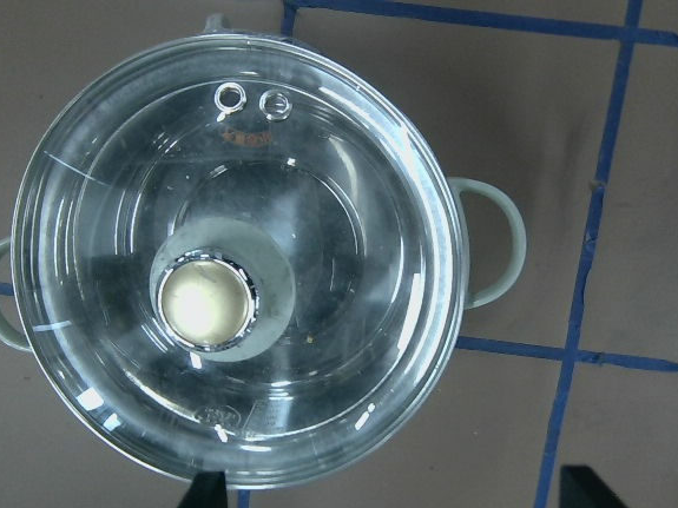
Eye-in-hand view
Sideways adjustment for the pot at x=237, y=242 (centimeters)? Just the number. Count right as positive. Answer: -6.3
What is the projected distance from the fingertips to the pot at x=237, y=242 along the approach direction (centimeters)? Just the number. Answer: 9.7
